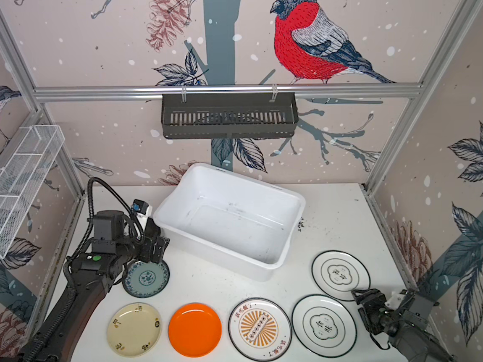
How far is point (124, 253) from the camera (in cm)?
68.5
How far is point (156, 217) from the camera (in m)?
0.963
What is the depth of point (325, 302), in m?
0.913
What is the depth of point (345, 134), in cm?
109.4
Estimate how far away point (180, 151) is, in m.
1.154
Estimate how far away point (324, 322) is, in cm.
88.2
